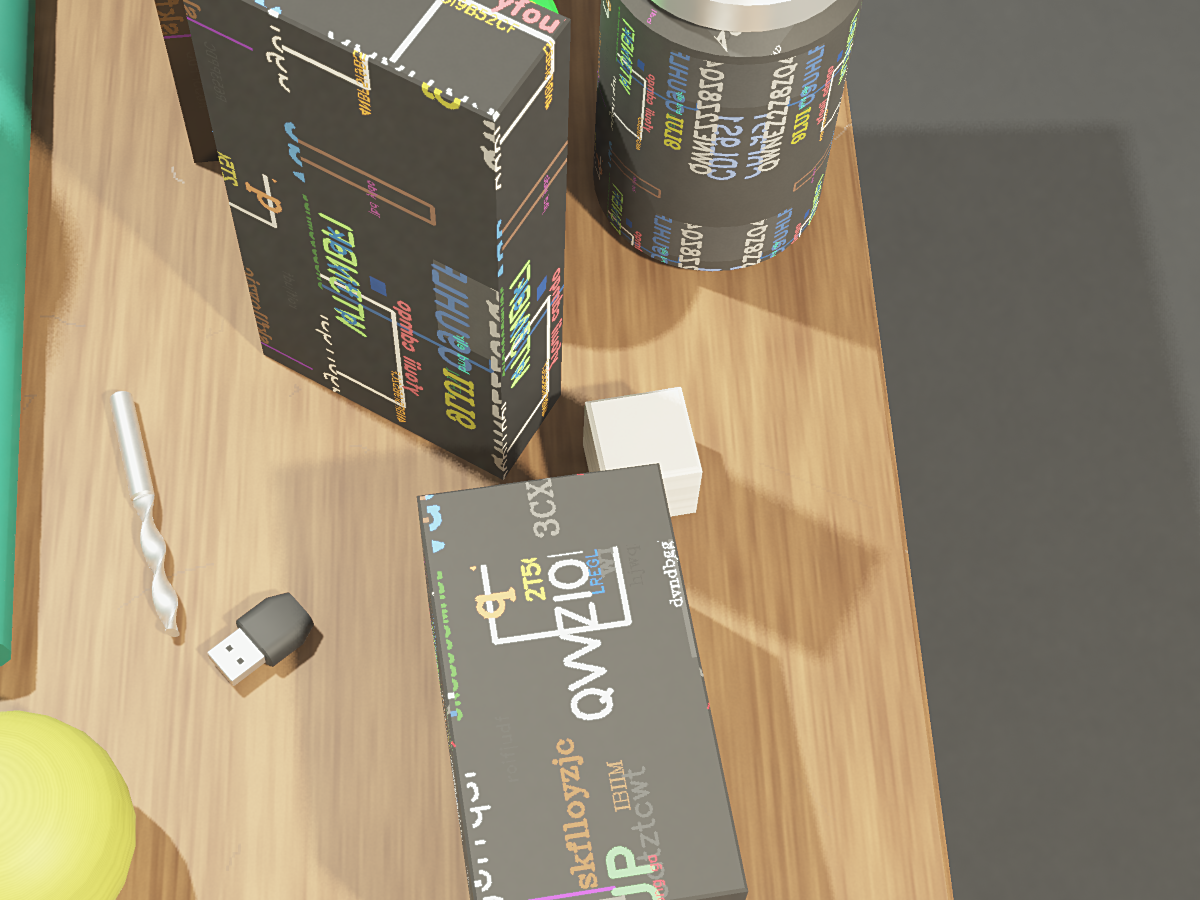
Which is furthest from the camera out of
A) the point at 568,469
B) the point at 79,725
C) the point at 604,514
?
the point at 568,469

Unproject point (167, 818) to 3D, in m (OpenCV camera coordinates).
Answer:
(-0.123, 0.104, 0.566)

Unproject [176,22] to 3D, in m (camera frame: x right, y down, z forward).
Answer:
(-0.130, -0.131, 0.611)

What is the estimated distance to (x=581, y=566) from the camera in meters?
0.52

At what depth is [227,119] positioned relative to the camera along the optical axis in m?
0.53

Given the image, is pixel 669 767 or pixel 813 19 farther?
pixel 813 19

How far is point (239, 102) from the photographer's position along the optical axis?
51.6cm

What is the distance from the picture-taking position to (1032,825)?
123.6 cm

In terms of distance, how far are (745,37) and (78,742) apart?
10.38 inches

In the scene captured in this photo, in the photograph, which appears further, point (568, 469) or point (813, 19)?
point (568, 469)

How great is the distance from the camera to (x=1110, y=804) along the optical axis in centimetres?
124.4

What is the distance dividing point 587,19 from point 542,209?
204 millimetres

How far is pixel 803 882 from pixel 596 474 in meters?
0.13

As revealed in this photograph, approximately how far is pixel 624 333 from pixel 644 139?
71 millimetres

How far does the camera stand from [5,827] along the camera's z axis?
0.50m

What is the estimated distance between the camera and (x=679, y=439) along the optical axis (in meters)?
0.59

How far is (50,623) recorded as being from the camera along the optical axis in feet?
1.95
